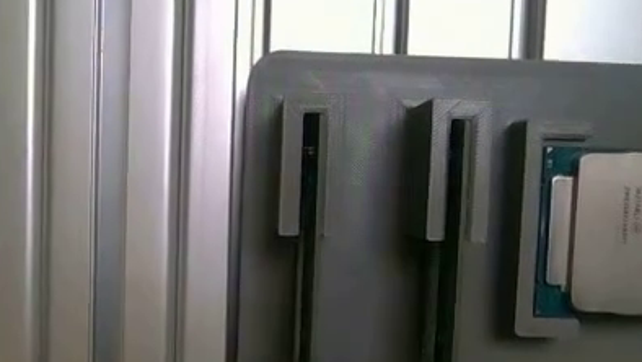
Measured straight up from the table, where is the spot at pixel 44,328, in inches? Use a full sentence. Measured up from the table, the spot at pixel 44,328 is at 0.0 inches.
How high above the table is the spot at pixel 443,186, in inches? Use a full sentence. Relative to the table, the height of the spot at pixel 443,186 is 1.2 inches.
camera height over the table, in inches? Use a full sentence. The camera is 7.4 inches above the table.
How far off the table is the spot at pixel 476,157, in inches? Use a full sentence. Relative to the table, the height of the spot at pixel 476,157 is 1.2 inches.
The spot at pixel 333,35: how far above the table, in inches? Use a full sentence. Measured up from the table, the spot at pixel 333,35 is at 0.0 inches.
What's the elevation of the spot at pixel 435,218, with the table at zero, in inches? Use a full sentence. Measured up from the table, the spot at pixel 435,218 is at 1.2 inches.
